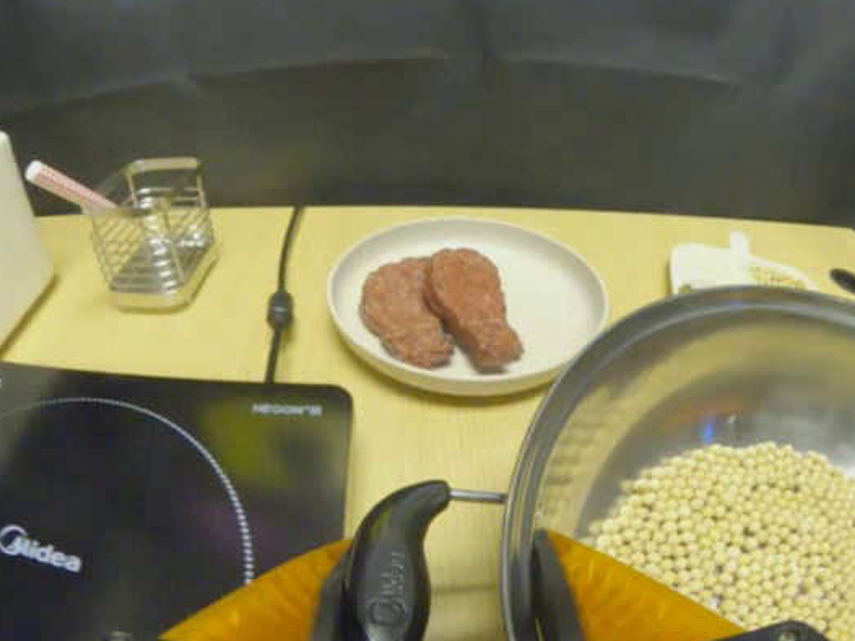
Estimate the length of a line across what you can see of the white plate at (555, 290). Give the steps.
Real size ≈ 20.8 cm
Edge pixels: (329, 307), (607, 307)
Apparent size = 607 - 329 = 278 px
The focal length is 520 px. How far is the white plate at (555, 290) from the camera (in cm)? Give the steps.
Depth = focal length * real size / apparent size = 520 * 20.8 / 278 = 38.9 cm
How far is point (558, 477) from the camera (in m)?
0.166
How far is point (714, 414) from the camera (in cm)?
22.4
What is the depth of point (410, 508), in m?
0.126
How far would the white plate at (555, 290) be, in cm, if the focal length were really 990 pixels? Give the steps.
Depth = focal length * real size / apparent size = 990 * 20.8 / 278 = 74.1 cm
